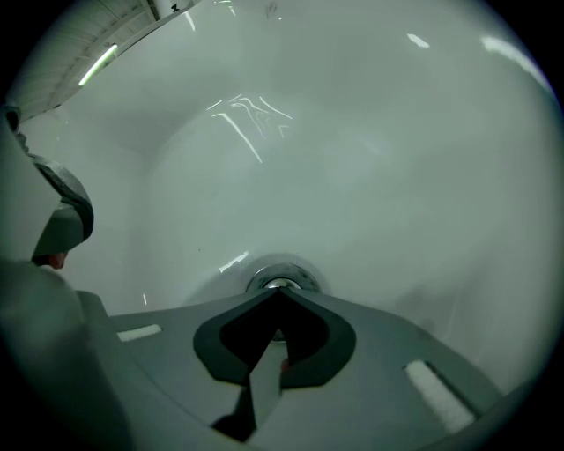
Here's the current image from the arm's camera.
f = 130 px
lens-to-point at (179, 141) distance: 35.8 centimetres
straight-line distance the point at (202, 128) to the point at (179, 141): 10.8 centimetres
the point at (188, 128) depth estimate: 37.2 centimetres
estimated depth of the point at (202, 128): 34.0 centimetres
